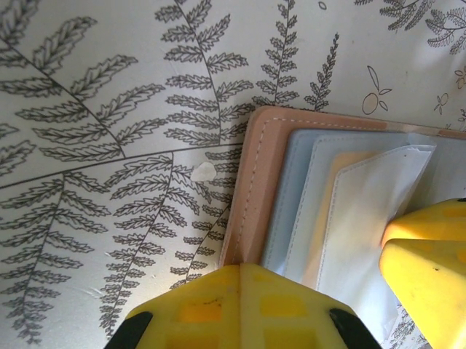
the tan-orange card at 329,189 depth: 100 mm.
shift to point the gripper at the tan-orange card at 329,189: Right 31 mm; up 23 mm.
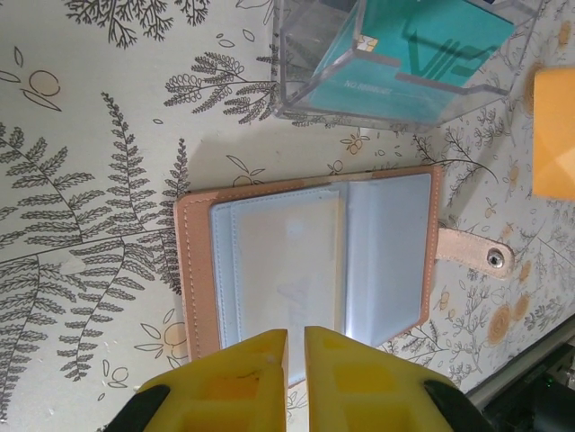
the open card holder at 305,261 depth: 160 mm.
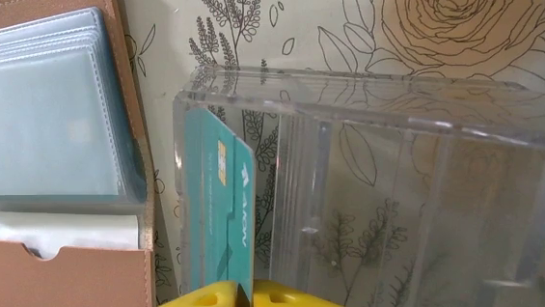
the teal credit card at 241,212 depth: 84 mm.
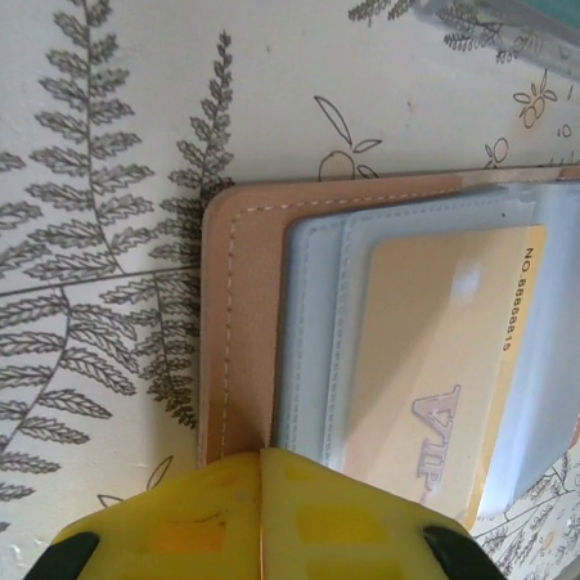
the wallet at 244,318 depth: 80 mm.
